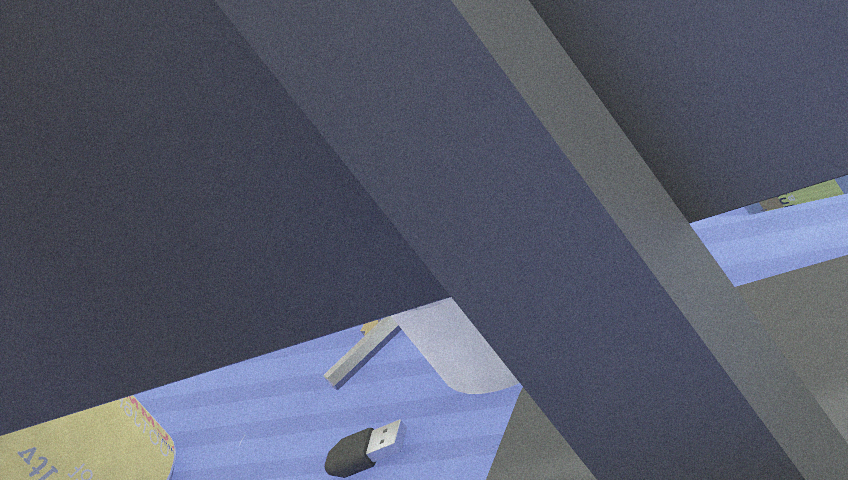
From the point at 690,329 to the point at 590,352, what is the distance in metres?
0.029

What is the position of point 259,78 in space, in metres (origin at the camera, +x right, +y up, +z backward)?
(-0.042, 0.041, -0.590)

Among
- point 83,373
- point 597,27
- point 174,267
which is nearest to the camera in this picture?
point 597,27

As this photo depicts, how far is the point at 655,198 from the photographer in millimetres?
566

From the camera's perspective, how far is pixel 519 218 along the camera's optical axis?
0.557 m

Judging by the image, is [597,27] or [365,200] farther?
[365,200]

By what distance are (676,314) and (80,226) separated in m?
0.183

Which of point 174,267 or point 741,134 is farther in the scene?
point 174,267

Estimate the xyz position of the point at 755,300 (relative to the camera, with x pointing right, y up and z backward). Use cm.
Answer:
(10.0, -1.8, -69.7)

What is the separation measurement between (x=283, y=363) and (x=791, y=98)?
1.210 feet

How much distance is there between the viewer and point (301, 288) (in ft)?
2.096

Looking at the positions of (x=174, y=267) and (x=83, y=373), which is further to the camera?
(x=83, y=373)

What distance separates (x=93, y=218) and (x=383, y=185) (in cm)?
11.7

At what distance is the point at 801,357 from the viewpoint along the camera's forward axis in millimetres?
661

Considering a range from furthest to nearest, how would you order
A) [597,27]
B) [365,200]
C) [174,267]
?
1. [174,267]
2. [365,200]
3. [597,27]

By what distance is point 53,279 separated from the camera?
66.9 centimetres

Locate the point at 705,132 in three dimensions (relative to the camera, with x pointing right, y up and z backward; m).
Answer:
(0.068, 0.026, -0.556)

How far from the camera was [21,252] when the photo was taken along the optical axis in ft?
2.184

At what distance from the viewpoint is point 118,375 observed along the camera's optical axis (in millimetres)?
690

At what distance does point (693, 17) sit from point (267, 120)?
124 millimetres

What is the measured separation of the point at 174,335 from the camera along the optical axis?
67.0 cm

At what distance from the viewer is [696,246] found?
1.887 ft

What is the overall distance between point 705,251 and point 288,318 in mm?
131
